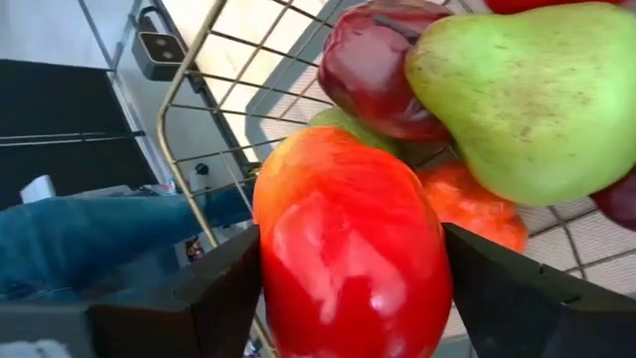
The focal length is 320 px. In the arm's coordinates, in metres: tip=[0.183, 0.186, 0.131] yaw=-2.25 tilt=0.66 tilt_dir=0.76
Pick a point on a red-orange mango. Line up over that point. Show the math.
Red-orange mango: at (354, 248)
Going straight down, the gripper lands at: (350, 235)
Offset right in the image ≈ 0.019 m
Offset up in the image ≈ 0.014 m (as if seen from straight overhead; perspective puts the point's pixel below the landing spot)
Image right, in the arm's axes = (cos(yaw), sin(yaw)) = (cos(-2.25), sin(-2.25)) = (-0.628, -0.778)
Image up, in the arm's axes = (-sin(yaw), cos(yaw)) = (0.778, -0.628)
Move = offset right · image right + offset up · image up = 0.019 · (-0.628, -0.778) + 0.014 · (0.778, -0.628) = (-0.001, -0.024) m
Target = tip + move = (0.183, 0.186) + (-0.001, -0.024) = (0.182, 0.162) m
Distance to move = √((-0.001)² + (-0.024)²) = 0.024 m
Lined up before the move (within 0.02 m)? 0.024 ≥ 0.02, so no
